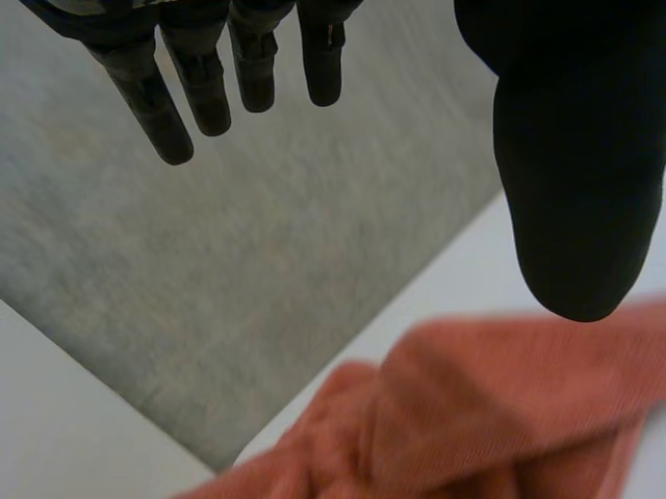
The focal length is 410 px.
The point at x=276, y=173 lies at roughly 20 inches from the camera.
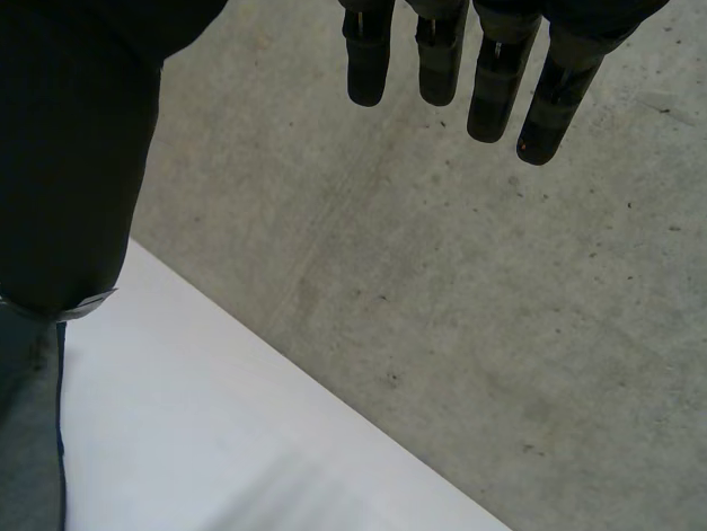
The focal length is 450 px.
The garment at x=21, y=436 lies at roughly 13 inches from the camera.
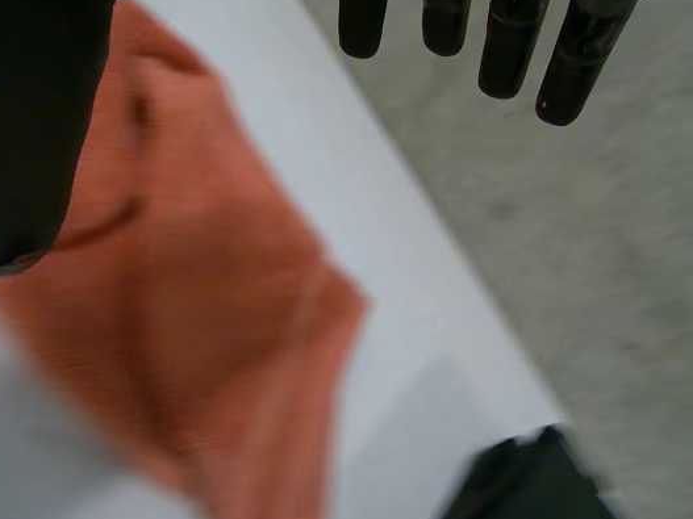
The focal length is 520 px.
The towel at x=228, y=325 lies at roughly 12 inches from the camera.
